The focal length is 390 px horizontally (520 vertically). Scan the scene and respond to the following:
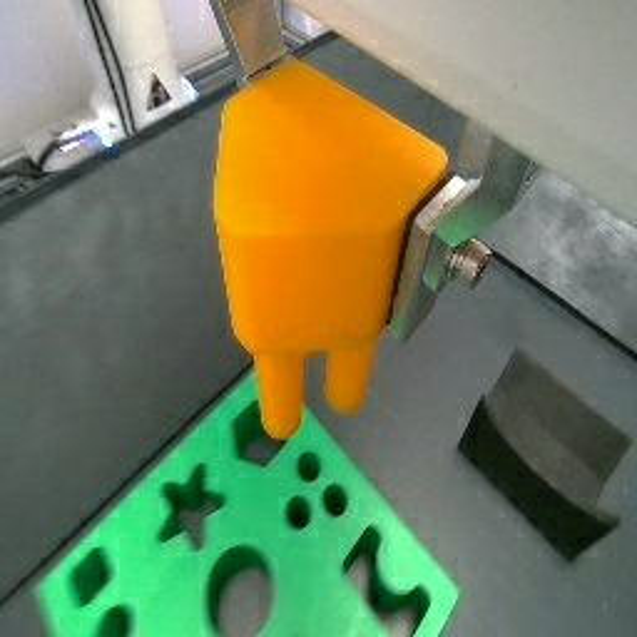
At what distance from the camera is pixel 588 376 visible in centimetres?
44.8

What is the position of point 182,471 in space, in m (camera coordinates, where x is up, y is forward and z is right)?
(-0.099, 0.342, -0.113)

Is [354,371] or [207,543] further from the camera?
[207,543]

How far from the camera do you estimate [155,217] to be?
0.394m

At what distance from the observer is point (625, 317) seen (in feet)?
1.510

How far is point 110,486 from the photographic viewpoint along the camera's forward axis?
374 mm

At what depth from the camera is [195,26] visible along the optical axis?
880 mm

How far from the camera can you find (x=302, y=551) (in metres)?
0.310

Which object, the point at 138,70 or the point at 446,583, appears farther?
the point at 138,70

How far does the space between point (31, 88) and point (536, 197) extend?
874 mm

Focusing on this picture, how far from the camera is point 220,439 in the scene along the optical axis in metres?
0.357

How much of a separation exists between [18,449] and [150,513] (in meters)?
0.126

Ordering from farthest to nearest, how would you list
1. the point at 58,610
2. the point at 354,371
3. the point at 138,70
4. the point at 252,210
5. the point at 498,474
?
the point at 138,70 → the point at 498,474 → the point at 58,610 → the point at 354,371 → the point at 252,210

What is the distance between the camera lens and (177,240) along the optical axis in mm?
406

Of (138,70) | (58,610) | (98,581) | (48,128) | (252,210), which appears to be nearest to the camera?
(252,210)

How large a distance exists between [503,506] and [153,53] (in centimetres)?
57.6

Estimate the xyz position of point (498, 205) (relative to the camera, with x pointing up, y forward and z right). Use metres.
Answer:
(0.020, 0.090, 0.044)

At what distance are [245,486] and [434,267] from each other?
0.898ft

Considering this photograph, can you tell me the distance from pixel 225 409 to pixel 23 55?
0.689 metres

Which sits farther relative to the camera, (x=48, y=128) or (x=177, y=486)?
(x=48, y=128)

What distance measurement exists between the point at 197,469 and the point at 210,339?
0.116 m

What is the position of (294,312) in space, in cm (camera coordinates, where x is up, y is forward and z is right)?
(0.2, 11.8, -0.5)

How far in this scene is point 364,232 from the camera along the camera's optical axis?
99 mm
